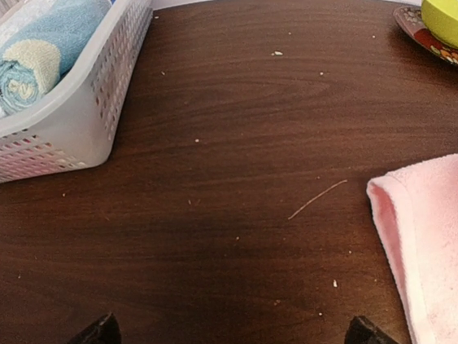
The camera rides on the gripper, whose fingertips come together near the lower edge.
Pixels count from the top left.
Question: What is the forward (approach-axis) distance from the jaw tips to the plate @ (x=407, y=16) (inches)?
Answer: 12.0 in

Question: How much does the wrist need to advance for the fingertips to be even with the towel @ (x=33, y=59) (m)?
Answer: 0.076 m

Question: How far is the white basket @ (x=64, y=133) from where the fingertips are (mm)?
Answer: 159 mm

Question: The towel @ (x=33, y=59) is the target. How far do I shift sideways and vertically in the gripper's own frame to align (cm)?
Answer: 11.6 cm left; 10.9 cm up

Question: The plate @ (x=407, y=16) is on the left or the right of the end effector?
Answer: right

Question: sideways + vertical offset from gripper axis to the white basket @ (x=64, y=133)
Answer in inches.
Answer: 4.4 in left; 2.3 in up

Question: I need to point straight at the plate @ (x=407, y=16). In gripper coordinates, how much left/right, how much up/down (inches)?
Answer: 10.1 in right; 8.1 in up

